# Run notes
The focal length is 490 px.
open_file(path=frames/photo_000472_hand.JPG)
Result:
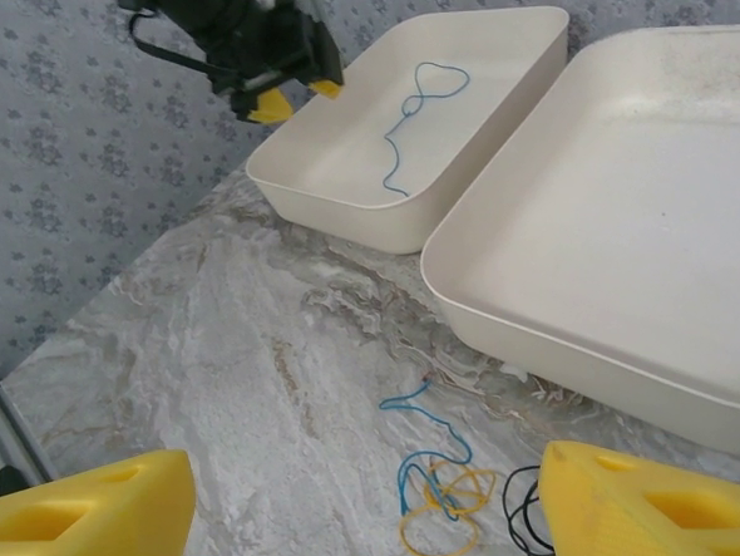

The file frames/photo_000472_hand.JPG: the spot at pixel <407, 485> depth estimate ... 33.8 cm
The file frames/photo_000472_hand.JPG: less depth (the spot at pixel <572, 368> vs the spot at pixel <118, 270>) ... the spot at pixel <572, 368>
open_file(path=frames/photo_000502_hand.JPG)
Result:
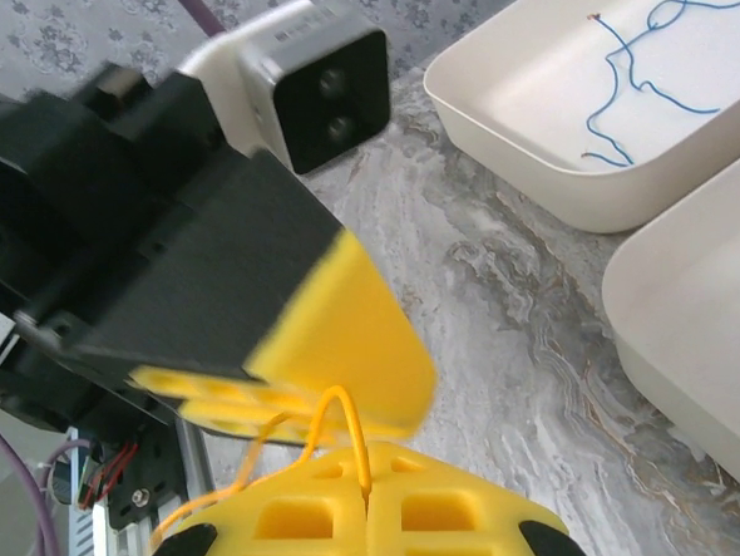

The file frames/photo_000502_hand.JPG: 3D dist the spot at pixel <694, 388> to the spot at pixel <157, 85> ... 31.6 cm
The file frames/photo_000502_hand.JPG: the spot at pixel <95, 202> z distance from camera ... 10.3 cm
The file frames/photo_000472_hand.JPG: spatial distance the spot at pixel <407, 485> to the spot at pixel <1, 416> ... 48.3 cm
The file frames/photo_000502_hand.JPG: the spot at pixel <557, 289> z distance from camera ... 36.7 cm
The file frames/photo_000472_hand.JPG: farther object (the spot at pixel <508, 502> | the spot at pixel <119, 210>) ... the spot at pixel <119, 210>
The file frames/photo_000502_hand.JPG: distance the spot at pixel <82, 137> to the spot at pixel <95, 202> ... 1.4 cm
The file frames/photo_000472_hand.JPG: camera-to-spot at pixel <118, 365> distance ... 52.4 cm
